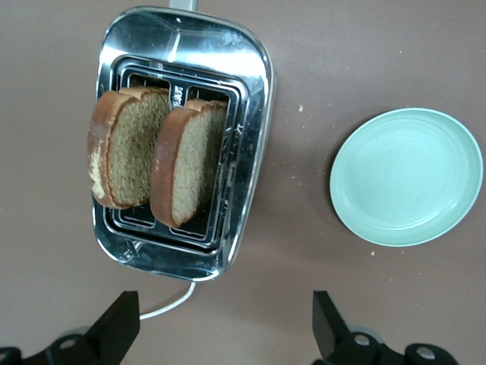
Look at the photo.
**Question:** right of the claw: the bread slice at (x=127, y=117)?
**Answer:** no

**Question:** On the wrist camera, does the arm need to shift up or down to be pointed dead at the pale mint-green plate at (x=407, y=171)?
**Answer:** up

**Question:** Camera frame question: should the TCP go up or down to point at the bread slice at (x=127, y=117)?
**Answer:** up

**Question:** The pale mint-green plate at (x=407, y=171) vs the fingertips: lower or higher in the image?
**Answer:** higher

